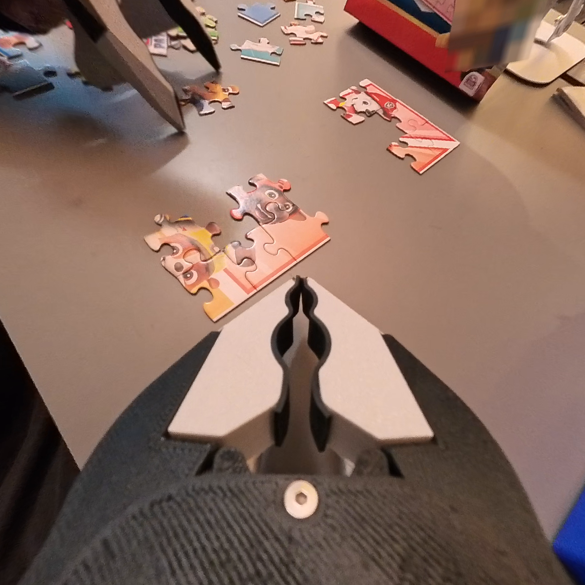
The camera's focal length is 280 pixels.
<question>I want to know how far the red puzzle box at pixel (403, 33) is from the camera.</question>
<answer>29.5 centimeters</answer>
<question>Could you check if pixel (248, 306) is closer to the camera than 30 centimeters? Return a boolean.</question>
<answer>True</answer>
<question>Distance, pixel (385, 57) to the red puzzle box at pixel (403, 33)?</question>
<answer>2.7 centimeters</answer>
